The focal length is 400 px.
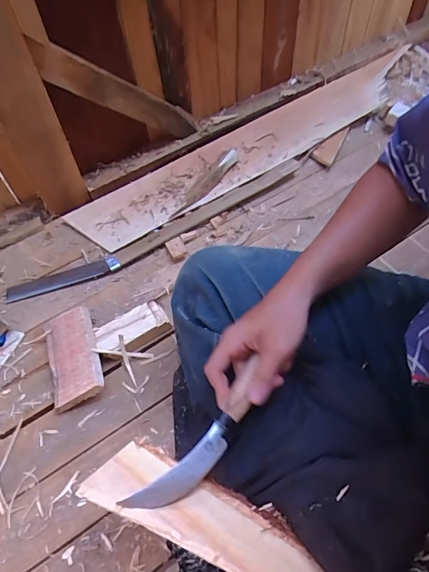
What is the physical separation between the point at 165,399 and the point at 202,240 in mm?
304

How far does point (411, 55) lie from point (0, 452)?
4.029 feet

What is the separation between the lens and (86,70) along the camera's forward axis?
66.5cm

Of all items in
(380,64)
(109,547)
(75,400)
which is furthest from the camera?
(380,64)

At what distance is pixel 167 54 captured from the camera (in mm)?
741

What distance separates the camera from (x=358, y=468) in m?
0.35

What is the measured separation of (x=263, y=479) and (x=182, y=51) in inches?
29.39

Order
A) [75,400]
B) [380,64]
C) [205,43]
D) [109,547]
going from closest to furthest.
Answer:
[109,547] < [75,400] < [205,43] < [380,64]

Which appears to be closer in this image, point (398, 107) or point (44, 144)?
point (44, 144)

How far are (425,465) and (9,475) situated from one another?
1.708ft

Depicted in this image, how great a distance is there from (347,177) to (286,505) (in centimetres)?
66.4

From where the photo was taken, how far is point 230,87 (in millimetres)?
883

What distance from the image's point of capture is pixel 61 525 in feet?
1.70

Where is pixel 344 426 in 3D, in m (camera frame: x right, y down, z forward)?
(0.124, 0.134, 0.384)

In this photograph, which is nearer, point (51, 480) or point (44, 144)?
point (51, 480)

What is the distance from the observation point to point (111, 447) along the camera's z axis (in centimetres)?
56.6

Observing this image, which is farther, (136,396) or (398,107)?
(398,107)

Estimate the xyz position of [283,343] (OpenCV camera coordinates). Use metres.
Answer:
(0.065, 0.054, 0.378)

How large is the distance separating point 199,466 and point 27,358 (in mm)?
405

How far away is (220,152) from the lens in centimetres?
84.0

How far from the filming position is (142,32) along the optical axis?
765mm

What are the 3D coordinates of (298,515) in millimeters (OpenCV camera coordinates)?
(74, 200, 348)

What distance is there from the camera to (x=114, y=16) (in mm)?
631
